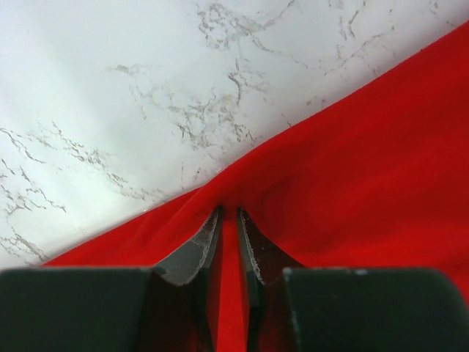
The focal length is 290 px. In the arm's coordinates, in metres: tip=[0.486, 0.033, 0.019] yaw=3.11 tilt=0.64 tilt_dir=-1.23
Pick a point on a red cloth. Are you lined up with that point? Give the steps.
Red cloth: pixel (362, 186)
Spot straight below the gripper: (229, 216)
Offset right in the picture ≈ 0.062 m
Offset up in the picture ≈ 0.021 m
Picture right, in the arm's axes = (cos(yaw), sin(yaw)) = (cos(3.11), sin(3.11)) = (-1.000, 0.032)
Picture up, in the arm's axes = (-sin(yaw), cos(yaw)) = (-0.032, -1.000)
Move = offset right · picture right + offset up · picture up = 0.062 · (-1.000, 0.032) + 0.021 · (-0.032, -1.000) = (-0.063, -0.019) m
Target = tip + move = (0.486, 0.033) + (-0.063, -0.019) = (0.423, 0.014) m
Distance to move = √((-0.063)² + (-0.019)²) = 0.066 m
Lined up (within 0.02 m)? 0.066 ≥ 0.02, so no
